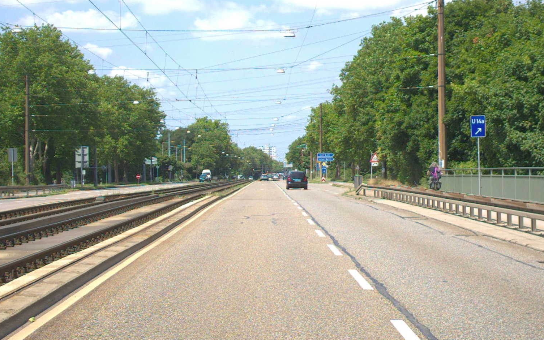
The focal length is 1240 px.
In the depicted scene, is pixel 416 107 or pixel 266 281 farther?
pixel 416 107

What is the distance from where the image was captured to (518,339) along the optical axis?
34.9ft

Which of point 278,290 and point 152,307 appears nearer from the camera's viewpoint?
point 152,307

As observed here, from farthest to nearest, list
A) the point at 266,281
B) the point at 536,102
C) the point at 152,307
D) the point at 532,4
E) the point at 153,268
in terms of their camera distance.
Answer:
the point at 532,4 > the point at 536,102 > the point at 153,268 > the point at 266,281 > the point at 152,307

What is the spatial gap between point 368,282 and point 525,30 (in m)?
48.2

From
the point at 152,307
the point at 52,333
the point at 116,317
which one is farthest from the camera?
the point at 152,307

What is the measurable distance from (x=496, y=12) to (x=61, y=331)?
67536 mm

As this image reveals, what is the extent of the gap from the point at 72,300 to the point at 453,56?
55769 millimetres

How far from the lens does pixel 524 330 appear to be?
36.9 feet

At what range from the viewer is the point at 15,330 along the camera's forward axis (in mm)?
10595

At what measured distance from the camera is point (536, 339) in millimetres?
10604

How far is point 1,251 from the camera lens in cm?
2113

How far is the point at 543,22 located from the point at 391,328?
1996 inches

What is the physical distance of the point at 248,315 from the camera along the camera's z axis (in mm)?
12158

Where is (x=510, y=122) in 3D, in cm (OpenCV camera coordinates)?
(1045, -208, 5427)

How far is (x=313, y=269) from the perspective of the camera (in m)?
17.8

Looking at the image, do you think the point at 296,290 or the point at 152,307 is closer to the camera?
the point at 152,307

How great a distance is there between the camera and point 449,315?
40.5 ft

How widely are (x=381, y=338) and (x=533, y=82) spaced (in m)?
44.0

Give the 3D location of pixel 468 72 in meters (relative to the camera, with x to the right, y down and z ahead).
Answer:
(10.54, -5.21, 66.26)

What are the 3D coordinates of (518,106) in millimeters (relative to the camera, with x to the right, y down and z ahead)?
(10385, -2670, 52177)

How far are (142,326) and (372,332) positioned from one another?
6.96 ft

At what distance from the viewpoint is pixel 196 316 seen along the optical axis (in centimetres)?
1214
